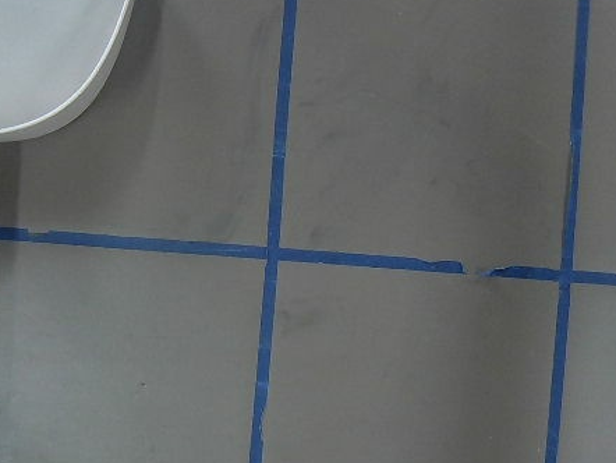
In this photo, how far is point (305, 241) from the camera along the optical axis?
1.659 ft

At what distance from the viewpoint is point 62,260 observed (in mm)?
490

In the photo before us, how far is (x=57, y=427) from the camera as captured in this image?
1.587ft

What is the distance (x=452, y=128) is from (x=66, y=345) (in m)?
0.346

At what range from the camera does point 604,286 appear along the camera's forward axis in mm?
523

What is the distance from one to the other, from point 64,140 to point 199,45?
0.127 metres

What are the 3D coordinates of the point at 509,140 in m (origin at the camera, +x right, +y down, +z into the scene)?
(0.160, -0.072, 0.522)

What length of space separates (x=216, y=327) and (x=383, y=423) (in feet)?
0.499

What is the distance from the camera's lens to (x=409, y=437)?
505 millimetres

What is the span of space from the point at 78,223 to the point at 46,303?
0.066 meters

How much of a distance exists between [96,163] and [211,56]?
0.121 meters

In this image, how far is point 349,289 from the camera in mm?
507

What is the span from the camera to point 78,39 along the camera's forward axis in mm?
496

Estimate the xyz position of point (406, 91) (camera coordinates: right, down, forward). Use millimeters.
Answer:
(77, -110, 517)

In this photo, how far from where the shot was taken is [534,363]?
0.516 metres

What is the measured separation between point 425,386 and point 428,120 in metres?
0.211

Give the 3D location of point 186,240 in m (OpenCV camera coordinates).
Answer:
(-0.095, 0.007, 0.498)

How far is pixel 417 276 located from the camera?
0.511m
